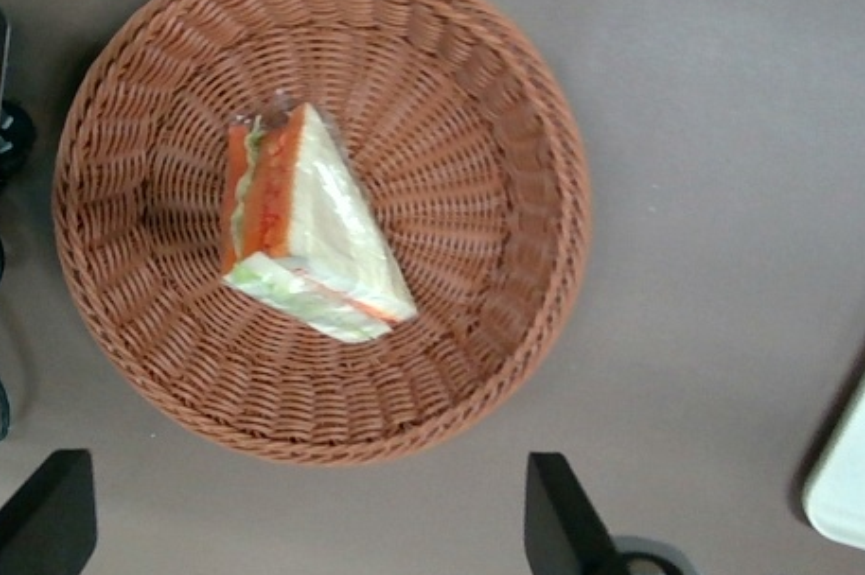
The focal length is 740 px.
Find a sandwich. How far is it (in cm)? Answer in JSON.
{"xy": [309, 226], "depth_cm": 34.1}
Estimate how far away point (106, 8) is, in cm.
42.3
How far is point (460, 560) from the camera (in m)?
0.521
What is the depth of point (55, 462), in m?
0.139
